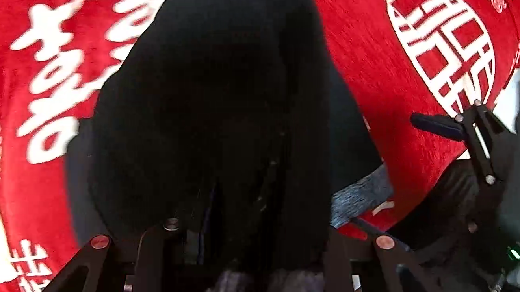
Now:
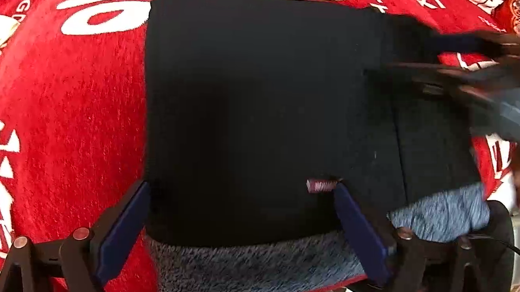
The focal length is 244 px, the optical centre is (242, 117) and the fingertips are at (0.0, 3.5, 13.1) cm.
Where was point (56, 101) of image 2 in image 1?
[50, 218]
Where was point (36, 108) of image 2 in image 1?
[42, 226]
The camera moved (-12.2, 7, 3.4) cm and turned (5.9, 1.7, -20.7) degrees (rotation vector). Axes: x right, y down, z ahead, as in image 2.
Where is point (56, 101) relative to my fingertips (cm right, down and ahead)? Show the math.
In image 1: (50, 218)
Lens distortion: too large to triangulate
Depth by eye ~ 16.9 cm
Right of the camera ~ -16.5 cm
Down from the camera ~ -1.4 cm
From the fingertips = (right, down, depth) - fingertips = (-16.5, -1.4, 16.9) - (0.0, 3.5, 13.1) = (-16.5, -4.9, 3.8) cm
Is that point where the fingertips would close? no
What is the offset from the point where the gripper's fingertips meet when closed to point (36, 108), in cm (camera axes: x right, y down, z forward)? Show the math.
In image 1: (42, 226)
Lens distortion: too large to triangulate
Depth by eye ~ 16.5 cm
Right of the camera ~ -19.0 cm
Down from the camera ~ -0.9 cm
From the fingertips = (right, down, depth) - fingertips = (-19.0, -0.9, 16.5) - (0.0, 3.5, 13.1) = (-19.0, -4.4, 3.4) cm
Is that point where the fingertips would close? no
